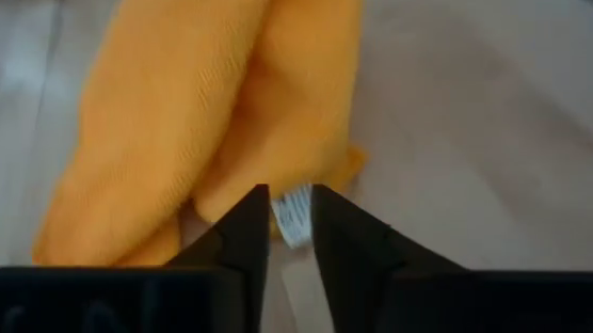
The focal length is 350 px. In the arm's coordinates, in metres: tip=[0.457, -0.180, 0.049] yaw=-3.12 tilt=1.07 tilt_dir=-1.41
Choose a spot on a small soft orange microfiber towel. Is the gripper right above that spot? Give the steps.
Small soft orange microfiber towel: at (218, 94)
Spot straight below the gripper: (316, 255)
Gap right in the picture ≈ -0.023 m
Gap up in the picture ≈ 0.039 m
Picture right, in the arm's axes = (cos(yaw), sin(yaw)) = (cos(-3.12), sin(-3.12)) = (-1.000, -0.022)
Picture up, in the arm's axes = (-sin(yaw), cos(yaw)) = (0.022, -1.000)
Move = gap right × picture right + gap up × picture up = -0.023 × (-1.000, -0.022) + 0.039 × (0.022, -1.000) = (0.024, -0.038) m
New position = tip + move = (0.457, -0.180) + (0.024, -0.038) = (0.481, -0.218) m
Distance to move = √(0.024² + (-0.038)²) = 0.045 m
Lined up (within 0.02 m)? 0.045 ≥ 0.02, so no
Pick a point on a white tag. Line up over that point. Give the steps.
White tag: at (291, 205)
Spot straight below the gripper: (316, 255)
Gap right in the picture ≈ -0.006 m
Gap up in the picture ≈ 0.014 m
Picture right, in the arm's axes = (cos(yaw), sin(yaw)) = (cos(-3.12), sin(-3.12)) = (-1.000, -0.022)
Picture up, in the arm's axes = (-sin(yaw), cos(yaw)) = (0.022, -1.000)
Move = gap right × picture right + gap up × picture up = -0.006 × (-1.000, -0.022) + 0.014 × (0.022, -1.000) = (0.006, -0.014) m
New position = tip + move = (0.457, -0.180) + (0.006, -0.014) = (0.463, -0.194) m
Distance to move = √(0.006² + (-0.014)²) = 0.015 m
Lined up to begin with (within 0.02 m)? 0.015 < 0.02, so yes
